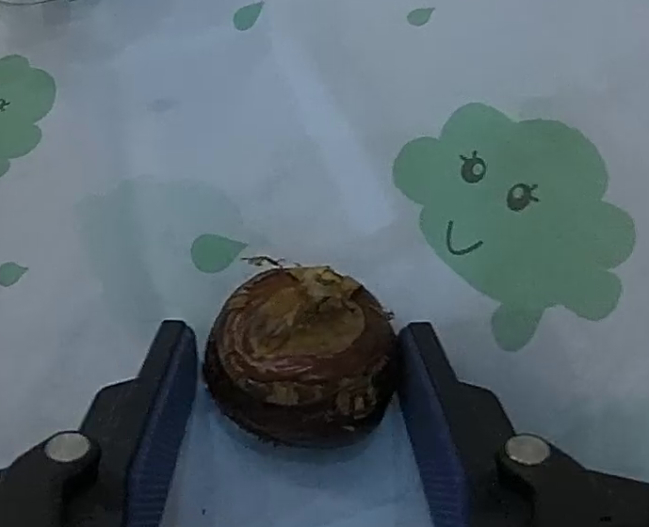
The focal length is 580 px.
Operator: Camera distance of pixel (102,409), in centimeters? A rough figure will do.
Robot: 9 centimeters
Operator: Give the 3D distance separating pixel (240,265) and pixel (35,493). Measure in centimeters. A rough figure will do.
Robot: 8 centimeters
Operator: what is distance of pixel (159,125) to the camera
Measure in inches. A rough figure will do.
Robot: 7 inches
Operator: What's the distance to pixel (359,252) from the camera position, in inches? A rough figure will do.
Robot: 6 inches
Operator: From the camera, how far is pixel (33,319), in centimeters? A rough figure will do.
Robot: 13 centimeters
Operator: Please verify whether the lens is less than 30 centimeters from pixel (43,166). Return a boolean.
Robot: True
